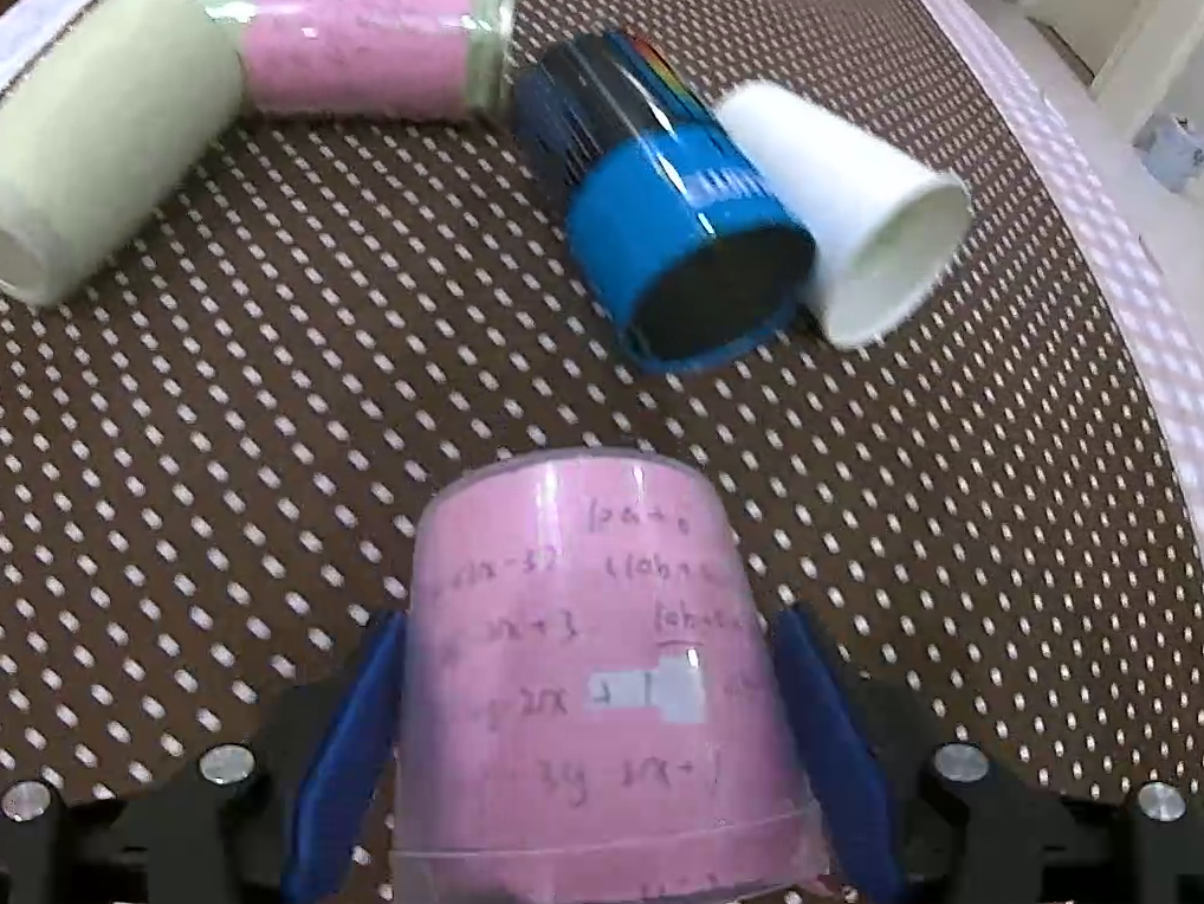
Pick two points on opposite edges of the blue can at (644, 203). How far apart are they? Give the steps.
Actual size ≈ 5.7 cm
Opposite edges: (569, 245), (740, 150)
Size in the image = √((740 - 569)² + (245 - 150)²) = 196 px
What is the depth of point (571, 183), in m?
0.21
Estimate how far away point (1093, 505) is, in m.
0.23
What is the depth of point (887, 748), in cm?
7.9
